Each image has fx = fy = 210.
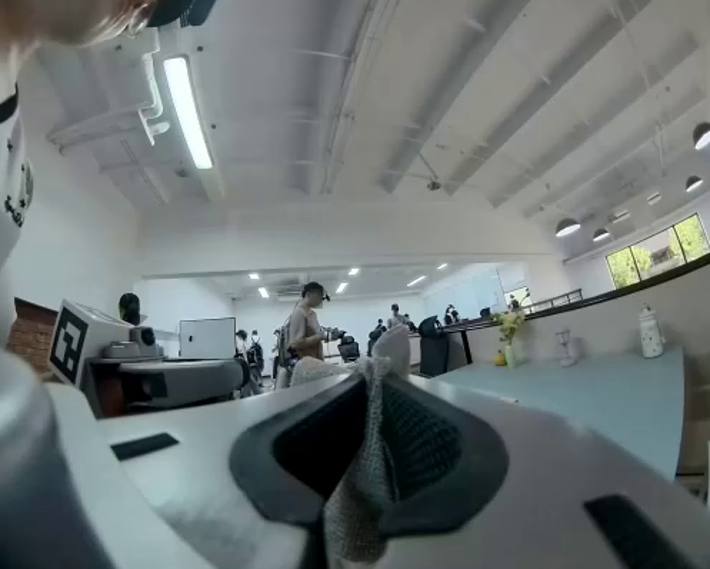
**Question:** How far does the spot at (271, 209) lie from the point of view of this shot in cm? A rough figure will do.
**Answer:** 307

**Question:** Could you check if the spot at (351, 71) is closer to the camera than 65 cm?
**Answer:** No

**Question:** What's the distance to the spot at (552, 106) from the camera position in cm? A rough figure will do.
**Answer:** 186

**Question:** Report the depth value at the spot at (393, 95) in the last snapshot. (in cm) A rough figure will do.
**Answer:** 198

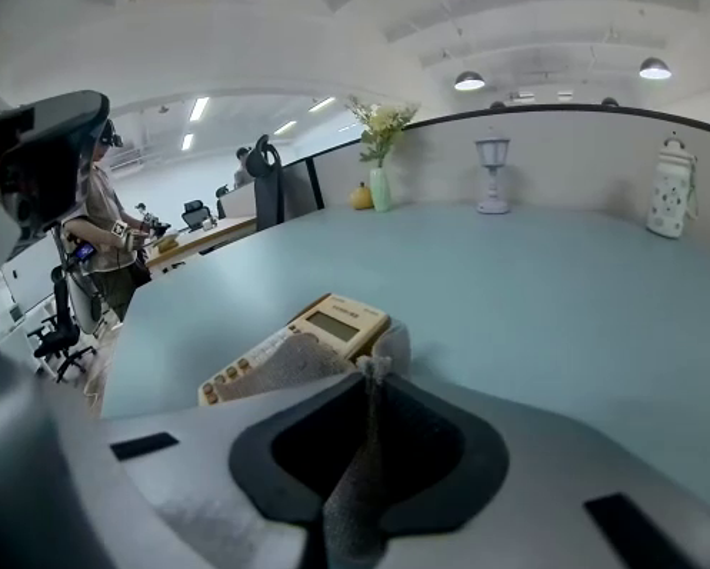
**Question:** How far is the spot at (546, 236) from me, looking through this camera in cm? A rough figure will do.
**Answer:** 26

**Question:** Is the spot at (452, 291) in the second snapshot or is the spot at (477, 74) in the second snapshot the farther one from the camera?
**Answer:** spot at (477, 74) in the second snapshot

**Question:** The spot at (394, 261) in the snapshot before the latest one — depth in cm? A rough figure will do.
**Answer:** 337

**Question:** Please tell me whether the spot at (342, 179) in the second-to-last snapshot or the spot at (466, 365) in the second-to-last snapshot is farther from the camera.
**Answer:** spot at (342, 179) in the second-to-last snapshot

